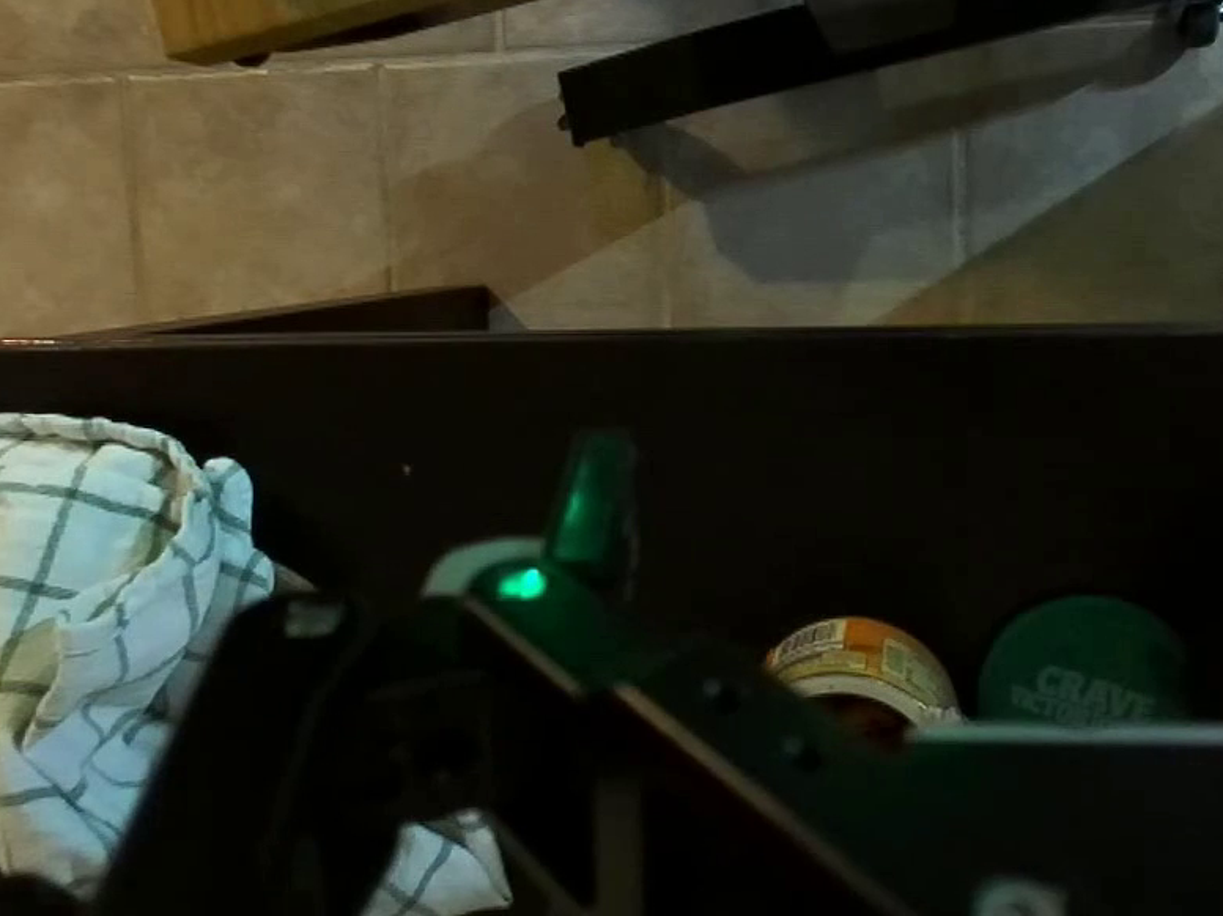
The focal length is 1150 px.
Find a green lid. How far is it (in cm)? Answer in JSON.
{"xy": [1083, 669], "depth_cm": 44.0}
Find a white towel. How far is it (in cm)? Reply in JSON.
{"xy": [96, 559], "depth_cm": 45.3}
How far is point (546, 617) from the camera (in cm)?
11.1
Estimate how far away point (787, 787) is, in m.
0.082
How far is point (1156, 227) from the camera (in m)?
1.123
